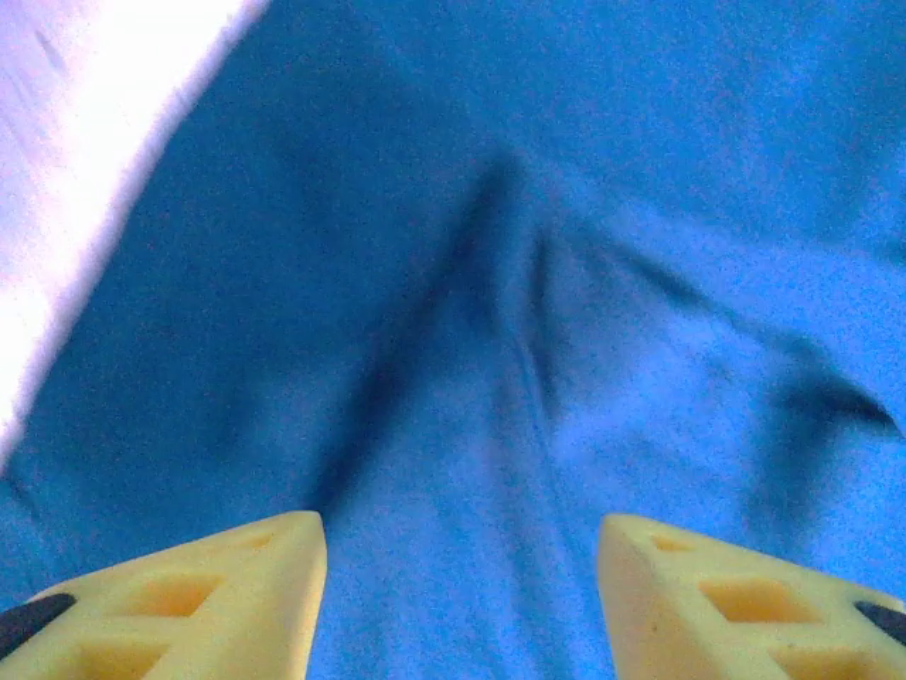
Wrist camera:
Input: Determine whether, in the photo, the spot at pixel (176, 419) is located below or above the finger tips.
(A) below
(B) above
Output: B
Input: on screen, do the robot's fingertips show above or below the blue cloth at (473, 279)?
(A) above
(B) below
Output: B
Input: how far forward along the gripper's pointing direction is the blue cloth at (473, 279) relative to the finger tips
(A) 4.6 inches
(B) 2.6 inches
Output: B
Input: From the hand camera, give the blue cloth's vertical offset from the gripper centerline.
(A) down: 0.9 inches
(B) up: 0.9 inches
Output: B
